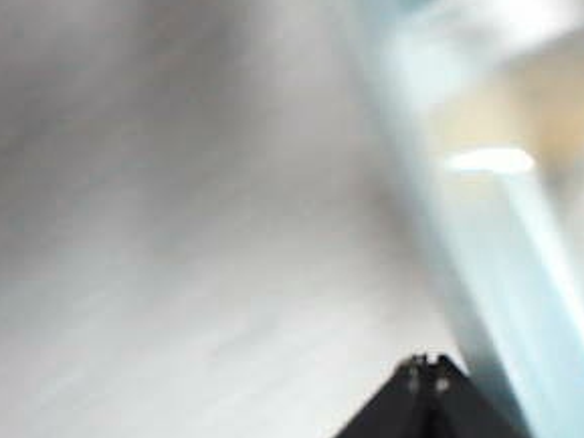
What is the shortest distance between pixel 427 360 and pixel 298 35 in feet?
0.364

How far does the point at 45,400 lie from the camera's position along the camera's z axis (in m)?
0.182

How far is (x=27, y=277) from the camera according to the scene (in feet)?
0.578

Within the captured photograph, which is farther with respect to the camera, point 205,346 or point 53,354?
point 205,346

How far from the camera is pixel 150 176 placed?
193mm

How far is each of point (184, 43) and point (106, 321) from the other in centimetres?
5.9

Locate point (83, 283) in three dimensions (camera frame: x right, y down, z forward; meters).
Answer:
(-0.039, 0.012, 0.185)

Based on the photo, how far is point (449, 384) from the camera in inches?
4.58

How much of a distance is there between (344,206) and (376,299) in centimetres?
3.0

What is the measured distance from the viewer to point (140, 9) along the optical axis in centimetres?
18.7

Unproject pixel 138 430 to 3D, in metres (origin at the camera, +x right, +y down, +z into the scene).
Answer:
(-0.031, 0.044, 0.197)

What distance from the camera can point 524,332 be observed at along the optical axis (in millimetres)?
234

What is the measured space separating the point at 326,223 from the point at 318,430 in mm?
54

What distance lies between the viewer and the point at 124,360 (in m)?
0.193

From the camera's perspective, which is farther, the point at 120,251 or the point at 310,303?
the point at 310,303

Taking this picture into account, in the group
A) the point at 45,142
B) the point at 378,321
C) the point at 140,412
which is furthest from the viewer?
the point at 378,321

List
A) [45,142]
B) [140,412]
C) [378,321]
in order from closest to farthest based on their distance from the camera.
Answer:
[45,142] < [140,412] < [378,321]

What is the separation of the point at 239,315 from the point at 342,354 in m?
0.039

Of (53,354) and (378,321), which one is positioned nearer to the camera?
(53,354)

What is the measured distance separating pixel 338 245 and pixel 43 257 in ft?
0.267

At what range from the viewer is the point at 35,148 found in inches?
6.87

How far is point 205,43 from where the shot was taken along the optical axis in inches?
7.82

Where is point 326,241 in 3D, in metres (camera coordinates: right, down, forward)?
(0.009, 0.006, 0.233)
